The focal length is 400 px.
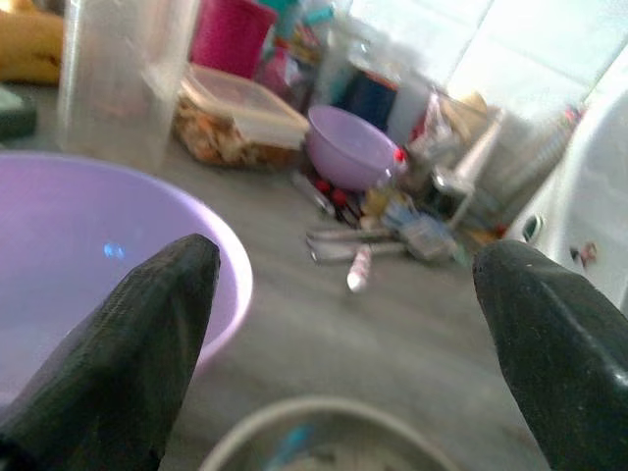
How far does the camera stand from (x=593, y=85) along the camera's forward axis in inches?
21.78

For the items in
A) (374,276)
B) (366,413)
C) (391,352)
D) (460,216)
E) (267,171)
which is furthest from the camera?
(460,216)

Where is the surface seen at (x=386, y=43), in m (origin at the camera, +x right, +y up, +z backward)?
(0.107, 0.279, -0.589)

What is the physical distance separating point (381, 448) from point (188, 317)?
0.136 metres

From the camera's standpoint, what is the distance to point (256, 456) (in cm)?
14.8

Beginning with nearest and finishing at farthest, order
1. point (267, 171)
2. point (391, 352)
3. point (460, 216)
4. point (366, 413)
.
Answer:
point (366, 413) → point (391, 352) → point (267, 171) → point (460, 216)

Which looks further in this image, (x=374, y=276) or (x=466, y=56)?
(x=466, y=56)

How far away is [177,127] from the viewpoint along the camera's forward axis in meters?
0.394

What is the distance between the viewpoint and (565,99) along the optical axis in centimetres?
56.7

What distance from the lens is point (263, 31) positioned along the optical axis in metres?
0.504

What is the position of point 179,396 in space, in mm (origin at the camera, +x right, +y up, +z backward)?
(-26, -32, -77)

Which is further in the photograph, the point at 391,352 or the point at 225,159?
the point at 225,159

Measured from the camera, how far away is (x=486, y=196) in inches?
23.12

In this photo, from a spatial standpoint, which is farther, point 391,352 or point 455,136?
point 455,136

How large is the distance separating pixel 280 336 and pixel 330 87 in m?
0.451

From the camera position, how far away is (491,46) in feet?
1.853

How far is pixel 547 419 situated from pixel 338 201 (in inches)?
14.77

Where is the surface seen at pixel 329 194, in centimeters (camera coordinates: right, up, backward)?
(1.7, 4.1, -44.6)

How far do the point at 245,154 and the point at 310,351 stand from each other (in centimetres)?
23.3

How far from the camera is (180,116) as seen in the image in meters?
0.385

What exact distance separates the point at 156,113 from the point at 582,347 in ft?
0.977

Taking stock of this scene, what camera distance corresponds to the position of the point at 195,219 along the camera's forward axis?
206 mm

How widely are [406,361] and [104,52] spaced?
0.947 feet
